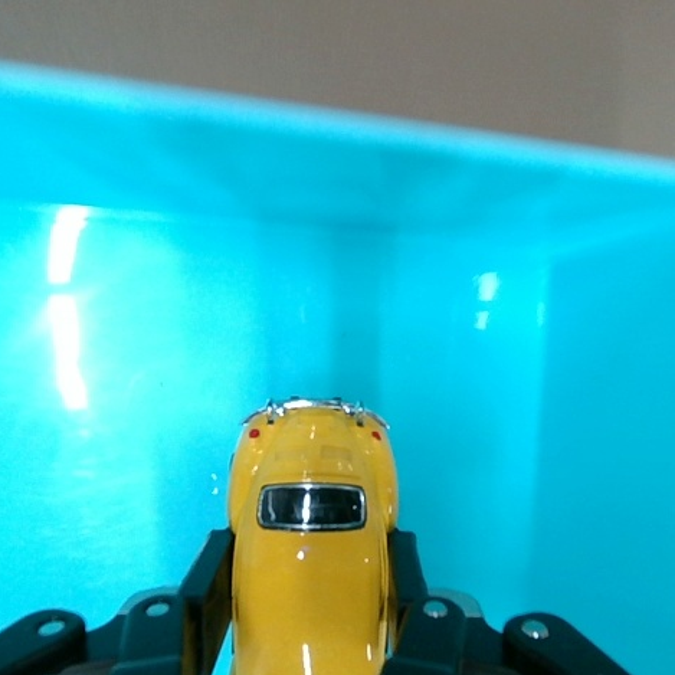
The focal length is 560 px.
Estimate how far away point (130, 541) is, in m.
0.22
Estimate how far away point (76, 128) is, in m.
0.14
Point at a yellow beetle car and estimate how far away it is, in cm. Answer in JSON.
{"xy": [314, 490], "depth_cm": 12.6}
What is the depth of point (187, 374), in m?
0.22
